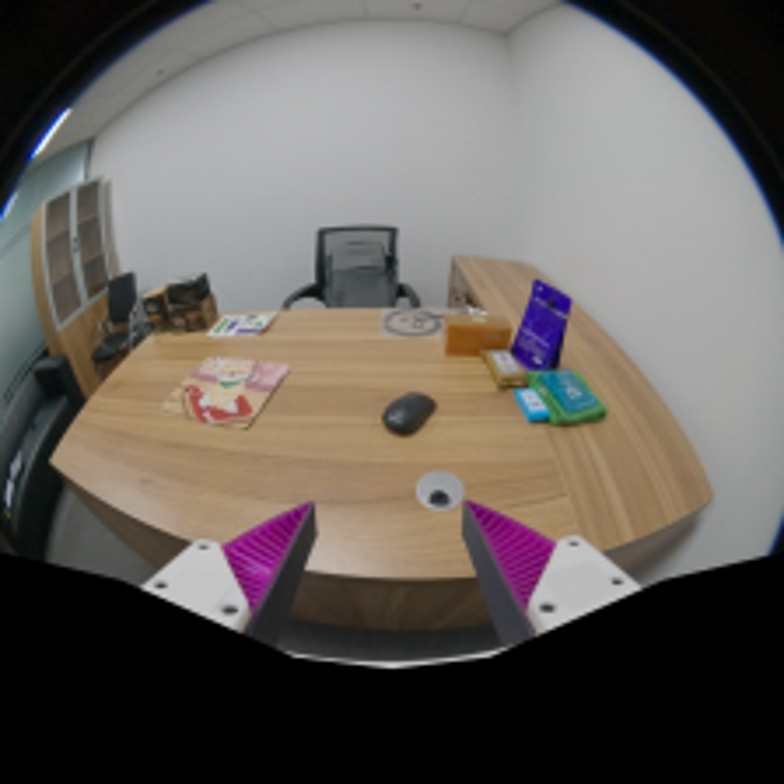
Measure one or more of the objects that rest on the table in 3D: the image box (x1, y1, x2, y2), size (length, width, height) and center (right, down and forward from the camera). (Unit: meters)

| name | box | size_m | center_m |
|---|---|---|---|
| black computer mouse | [382, 392, 438, 434] | [0.095, 0.060, 0.031] | [0.029, 0.036, 0.525] |

